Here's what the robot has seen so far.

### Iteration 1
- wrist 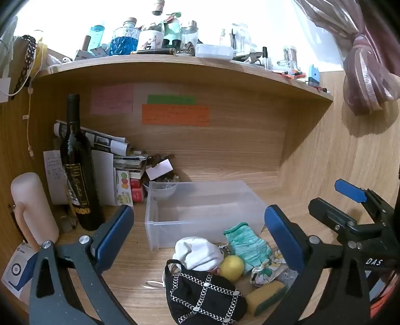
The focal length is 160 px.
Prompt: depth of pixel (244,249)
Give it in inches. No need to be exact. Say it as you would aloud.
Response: ten inches

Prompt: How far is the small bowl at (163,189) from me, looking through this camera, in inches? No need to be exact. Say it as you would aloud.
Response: sixteen inches


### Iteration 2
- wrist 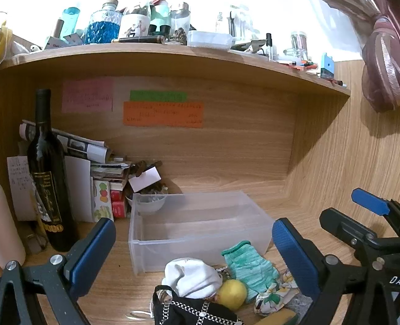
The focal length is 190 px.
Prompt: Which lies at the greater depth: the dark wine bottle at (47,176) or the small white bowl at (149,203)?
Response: the small white bowl

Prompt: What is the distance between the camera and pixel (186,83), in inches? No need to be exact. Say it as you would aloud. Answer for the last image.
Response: eighteen inches

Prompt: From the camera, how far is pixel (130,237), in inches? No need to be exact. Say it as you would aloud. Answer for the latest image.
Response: ten inches

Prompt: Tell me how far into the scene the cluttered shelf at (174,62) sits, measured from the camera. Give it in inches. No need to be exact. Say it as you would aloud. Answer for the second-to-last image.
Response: nine inches

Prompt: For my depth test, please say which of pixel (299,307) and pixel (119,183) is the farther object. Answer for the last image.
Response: pixel (119,183)

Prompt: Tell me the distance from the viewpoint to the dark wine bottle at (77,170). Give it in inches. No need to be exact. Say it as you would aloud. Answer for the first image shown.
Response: nine inches

